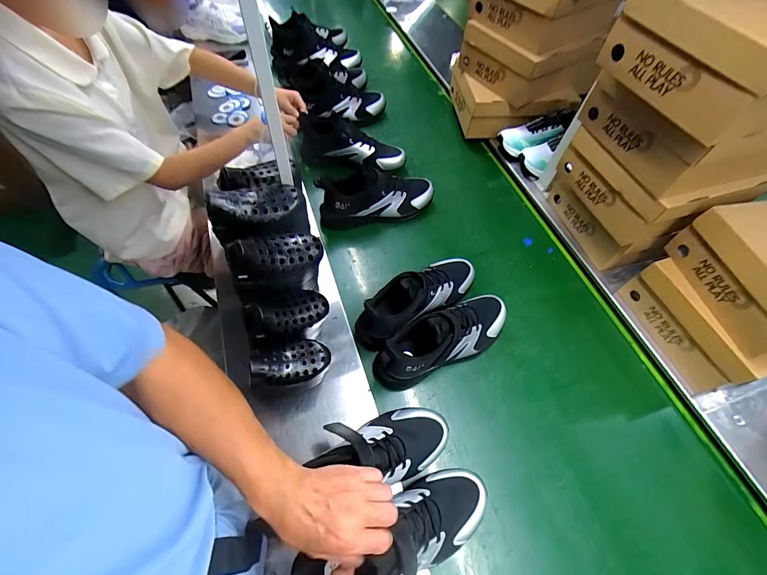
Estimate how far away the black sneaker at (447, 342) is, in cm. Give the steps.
Edges: (372, 372), (506, 307)
Actual size parallel to the image plane ~ 27.7 cm
Size in pixels = sqrt((506 - 372)**2 + (372 - 307)**2) = 149 px
Focal length ~ 340 px
Distance = focal length * actual size / size in pixels = 340 * 27.7 / 149 = 63.2 cm
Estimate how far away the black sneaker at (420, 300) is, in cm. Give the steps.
Edges: (355, 334), (472, 264)
Actual size parallel to the image plane ~ 27.2 cm
Size in pixels = sqrt((472 - 355)**2 + (334 - 264)**2) = 136 px
Distance = focal length * actual size / size in pixels = 340 * 27.2 / 136 = 68.0 cm
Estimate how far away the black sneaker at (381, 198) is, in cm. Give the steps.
Edges: (319, 207), (433, 190)
Actual size parallel to the image plane ~ 28.0 cm
Size in pixels = sqrt((433 - 319)**2 + (207 - 190)**2) = 115 px
Distance = focal length * actual size / size in pixels = 340 * 28.0 / 115 = 82.8 cm
